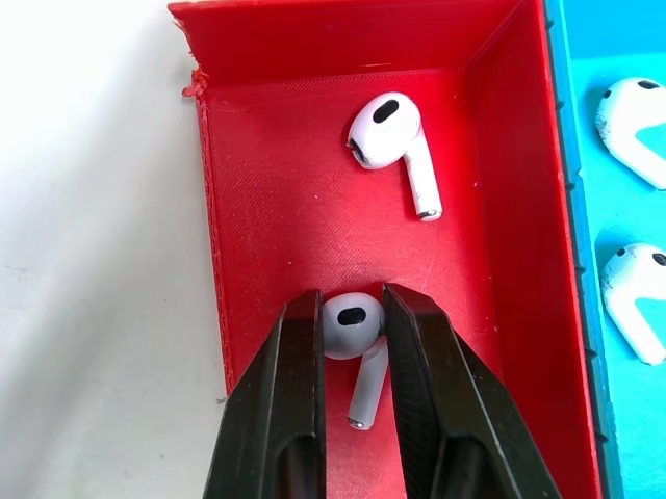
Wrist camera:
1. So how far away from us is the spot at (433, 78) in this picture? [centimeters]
It's about 12.0 cm away.
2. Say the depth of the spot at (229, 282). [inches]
Close to 4.5 in.
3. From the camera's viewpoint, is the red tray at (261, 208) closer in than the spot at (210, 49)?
No.
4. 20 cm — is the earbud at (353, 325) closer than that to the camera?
Yes.
